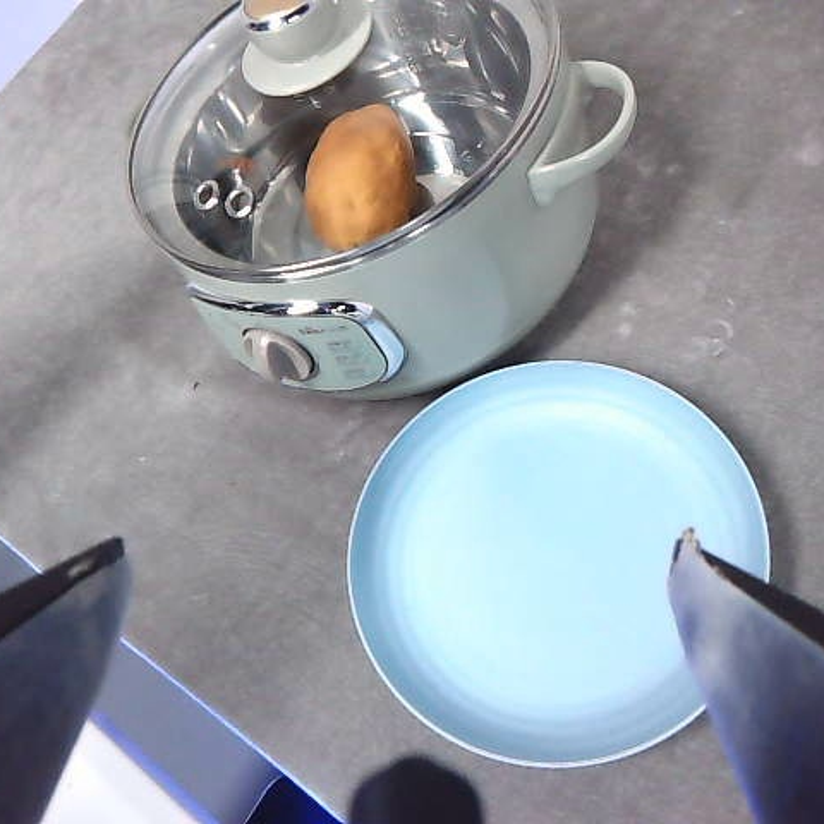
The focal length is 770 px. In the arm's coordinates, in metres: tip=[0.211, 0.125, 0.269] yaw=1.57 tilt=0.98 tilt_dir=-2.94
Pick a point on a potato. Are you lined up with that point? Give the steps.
Potato: at (361, 172)
Spot straight below the gripper: (563, 780)
Gap right in the image: about -0.067 m
Gap up in the image: about 0.289 m
Image right, in the arm's axes = (cos(yaw), sin(yaw)) = (cos(1.57), sin(1.57)) = (0.001, 1.000)
Image up, in the arm's axes = (-sin(yaw), cos(yaw)) = (-1.000, 0.001)
Move = gap right * image right + gap up * image up = -0.067 * (0.001, 1.000) + 0.289 * (-1.000, 0.001) = (-0.289, -0.067) m
Target = tip + move = (0.211, 0.125) + (-0.289, -0.067) = (-0.078, 0.058) m
Distance to move = sqrt((-0.289)^2 + (-0.067)^2) = 0.297 m
Lined up (within 0.02 m)? 0.297 >= 0.02, so no
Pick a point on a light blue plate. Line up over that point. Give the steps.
Light blue plate: at (524, 510)
Spot straight below the gripper: (563, 780)
Gap right in the image: about -0.005 m
Gap up in the image: about 0.126 m
Image right, in the arm's axes = (cos(yaw), sin(yaw)) = (cos(1.57), sin(1.57)) = (0.001, 1.000)
Image up, in the arm's axes = (-sin(yaw), cos(yaw)) = (-1.000, 0.001)
Move = gap right * image right + gap up * image up = -0.005 * (0.001, 1.000) + 0.126 * (-1.000, 0.001) = (-0.126, -0.005) m
Target = tip + move = (0.211, 0.125) + (-0.126, -0.005) = (0.085, 0.120) m
Distance to move = sqrt((-0.126)^2 + (-0.005)^2) = 0.126 m
Lined up to begin with (within 0.02 m)? 0.126 >= 0.02, so no
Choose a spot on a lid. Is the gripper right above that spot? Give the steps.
Lid: at (464, 69)
Spot straight below the gripper: (563, 780)
Gap right in the image: about -0.008 m
Gap up in the image: about 0.371 m
Image right, in the arm's axes = (cos(yaw), sin(yaw)) = (cos(1.57), sin(1.57)) = (0.001, 1.000)
Image up, in the arm's axes = (-sin(yaw), cos(yaw)) = (-1.000, 0.001)
Move = gap right * image right + gap up * image up = -0.008 * (0.001, 1.000) + 0.371 * (-1.000, 0.001) = (-0.371, -0.008) m
Target = tip + move = (0.211, 0.125) + (-0.371, -0.008) = (-0.160, 0.117) m
Distance to move = sqrt((-0.371)^2 + (-0.008)^2) = 0.371 m
Lined up (within 0.02 m)? 0.371 >= 0.02, so no
